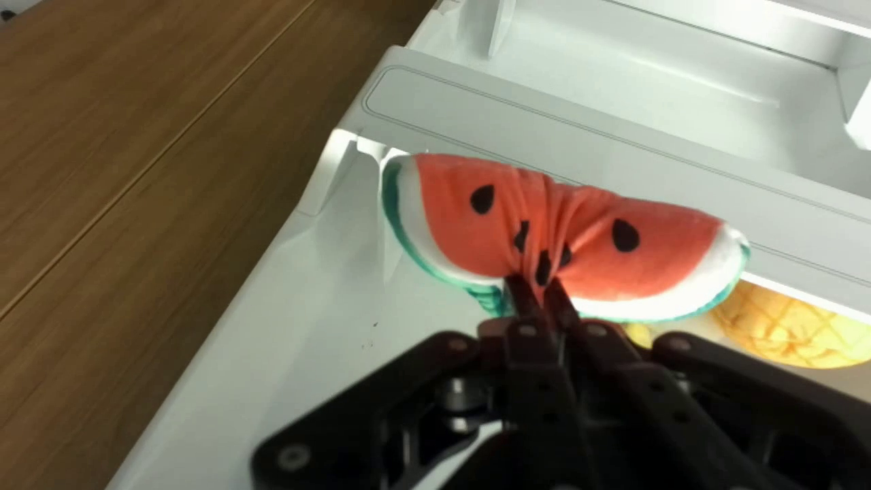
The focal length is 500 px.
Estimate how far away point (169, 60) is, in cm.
74.7
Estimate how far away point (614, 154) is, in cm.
30.7
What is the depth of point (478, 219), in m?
0.167
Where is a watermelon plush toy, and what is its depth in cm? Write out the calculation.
Position in the image: (559, 218)
Edges: (385, 211), (728, 293)
Apparent span = √((728 - 385)² + (293 - 211)²) = 353 px
Real span ≈ 11.6 cm
Depth = focal length × real span / apparent span = 500 × 11.6 / 353 = 16.4 cm
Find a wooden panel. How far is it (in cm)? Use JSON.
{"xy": [135, 156], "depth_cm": 63.6}
